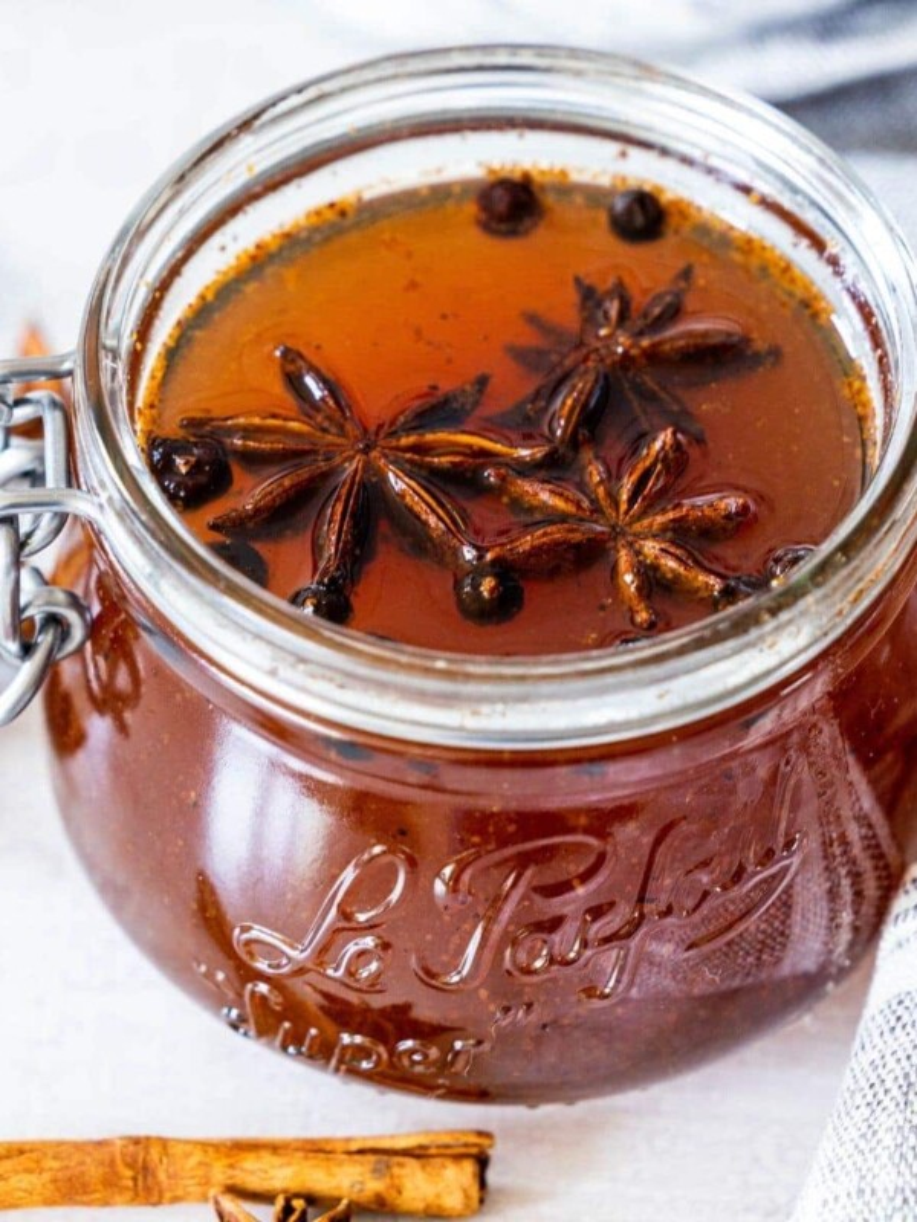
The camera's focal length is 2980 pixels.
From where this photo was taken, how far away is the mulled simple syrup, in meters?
About 0.306 meters.
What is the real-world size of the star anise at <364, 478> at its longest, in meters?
It comes to about 0.037 meters.
